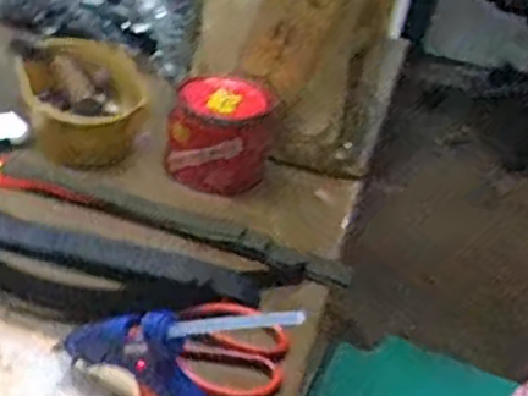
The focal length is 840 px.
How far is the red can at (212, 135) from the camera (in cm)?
86.1
